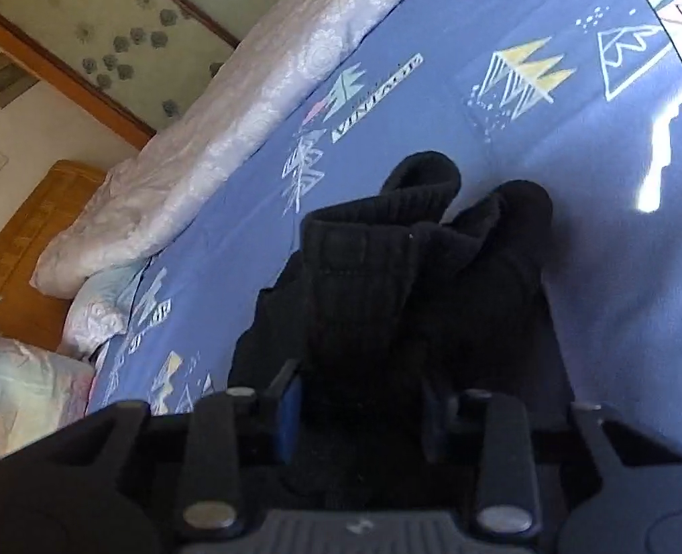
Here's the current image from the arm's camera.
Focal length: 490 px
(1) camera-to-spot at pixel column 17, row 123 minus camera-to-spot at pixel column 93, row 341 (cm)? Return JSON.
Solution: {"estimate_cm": 61.7}
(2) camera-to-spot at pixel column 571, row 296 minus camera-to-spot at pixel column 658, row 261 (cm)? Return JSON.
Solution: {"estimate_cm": 3.5}
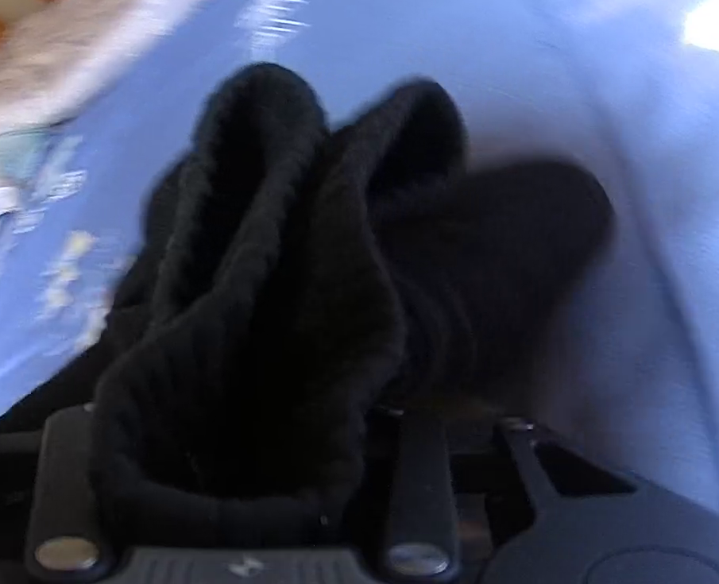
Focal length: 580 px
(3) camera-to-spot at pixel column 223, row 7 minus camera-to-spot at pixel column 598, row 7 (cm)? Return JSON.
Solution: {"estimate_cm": 48.2}
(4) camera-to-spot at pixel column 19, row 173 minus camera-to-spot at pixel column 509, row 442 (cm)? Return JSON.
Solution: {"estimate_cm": 85.6}
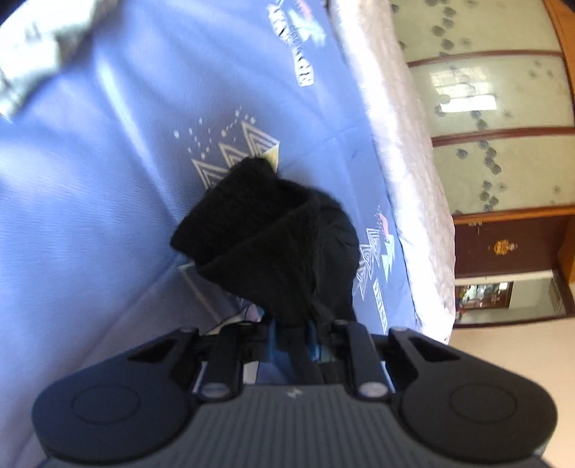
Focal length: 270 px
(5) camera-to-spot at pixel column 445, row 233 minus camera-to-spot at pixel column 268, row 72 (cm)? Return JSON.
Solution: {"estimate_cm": 80.7}
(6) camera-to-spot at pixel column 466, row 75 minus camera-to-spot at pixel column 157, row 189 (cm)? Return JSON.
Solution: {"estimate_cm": 104.9}
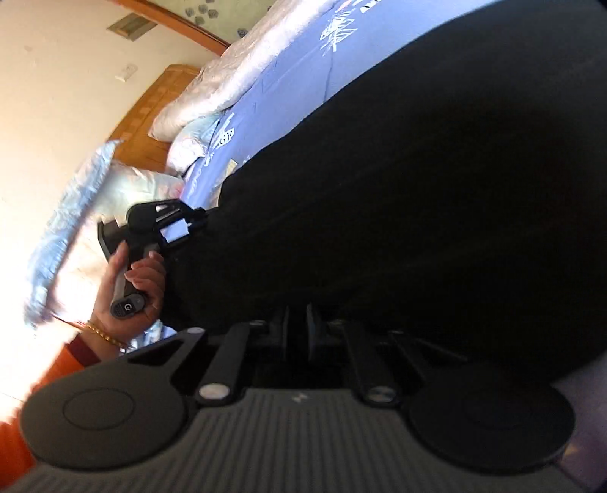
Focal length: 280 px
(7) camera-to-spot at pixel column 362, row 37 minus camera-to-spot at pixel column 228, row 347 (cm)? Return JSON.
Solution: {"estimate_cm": 21.7}
